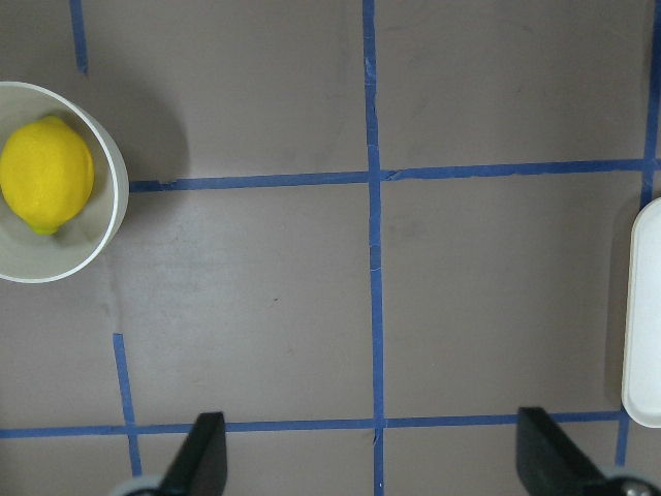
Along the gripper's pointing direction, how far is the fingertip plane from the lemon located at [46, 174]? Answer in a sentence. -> The lemon located at [46, 174] lies ahead of the gripper tips, along the gripper axis, by 0.213 m.
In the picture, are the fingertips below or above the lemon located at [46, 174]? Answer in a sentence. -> In the picture, the fingertips are below the lemon located at [46, 174].
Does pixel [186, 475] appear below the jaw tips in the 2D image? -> Yes.
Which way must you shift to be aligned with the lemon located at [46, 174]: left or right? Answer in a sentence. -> The side of the gripper that the lemon located at [46, 174] is on is the left.
